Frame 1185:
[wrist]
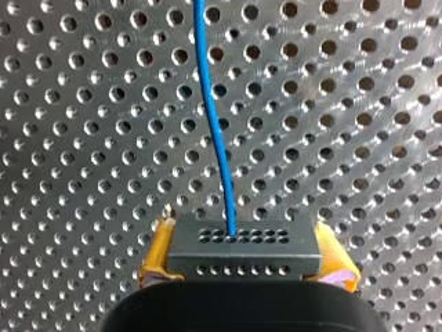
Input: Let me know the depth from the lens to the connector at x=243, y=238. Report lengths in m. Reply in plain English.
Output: Depth: 0.116 meters.
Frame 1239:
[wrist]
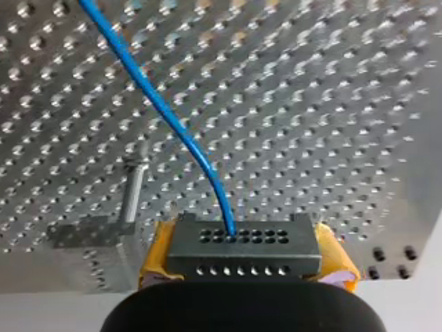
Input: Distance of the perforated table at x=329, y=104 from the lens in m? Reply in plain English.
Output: The perforated table at x=329, y=104 sits about 0.286 meters away.
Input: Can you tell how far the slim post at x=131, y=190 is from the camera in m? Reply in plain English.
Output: Maybe 0.297 meters.
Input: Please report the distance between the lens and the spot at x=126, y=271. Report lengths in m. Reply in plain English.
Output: It's about 0.226 meters away.
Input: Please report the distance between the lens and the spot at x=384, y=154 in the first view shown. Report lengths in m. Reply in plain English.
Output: Close to 0.236 meters.
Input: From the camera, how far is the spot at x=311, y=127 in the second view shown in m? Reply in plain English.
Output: Around 0.298 meters.
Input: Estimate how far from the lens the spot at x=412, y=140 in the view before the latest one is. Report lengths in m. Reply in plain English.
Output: Estimated at 0.230 meters.
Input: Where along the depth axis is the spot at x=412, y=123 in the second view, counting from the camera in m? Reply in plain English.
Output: I'd estimate 0.297 meters.
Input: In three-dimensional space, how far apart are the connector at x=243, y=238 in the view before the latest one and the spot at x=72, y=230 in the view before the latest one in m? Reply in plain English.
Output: I'd say 0.207 meters.
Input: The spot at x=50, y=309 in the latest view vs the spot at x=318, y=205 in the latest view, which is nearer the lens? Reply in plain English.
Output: Should be the spot at x=318, y=205 in the latest view.
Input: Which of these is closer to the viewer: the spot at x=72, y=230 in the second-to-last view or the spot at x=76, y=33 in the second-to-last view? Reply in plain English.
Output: Looks like the spot at x=76, y=33 in the second-to-last view.
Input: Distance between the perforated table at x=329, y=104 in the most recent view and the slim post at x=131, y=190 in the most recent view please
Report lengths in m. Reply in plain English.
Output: 0.151 meters
